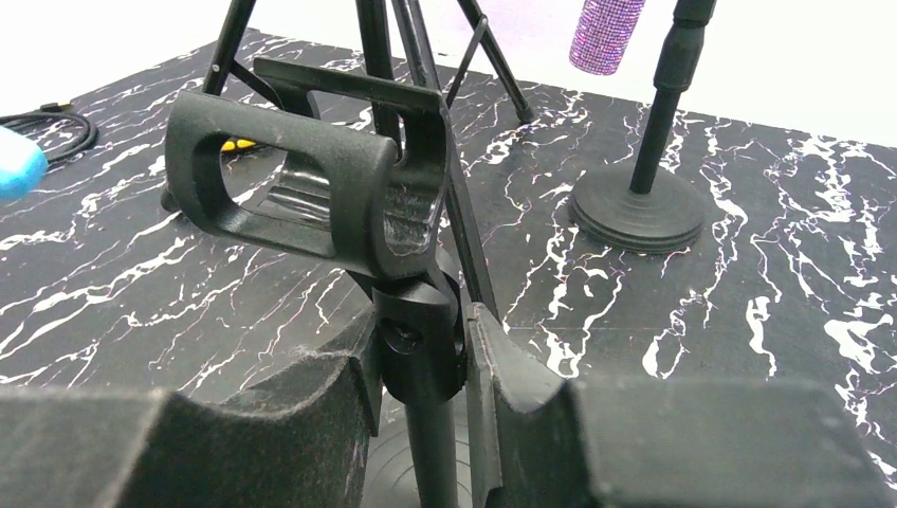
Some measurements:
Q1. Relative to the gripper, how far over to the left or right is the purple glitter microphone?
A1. 10.9 cm to the right, more or less.

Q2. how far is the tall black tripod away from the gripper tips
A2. My estimate: 27.1 cm.

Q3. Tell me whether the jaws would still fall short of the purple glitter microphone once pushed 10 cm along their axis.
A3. yep

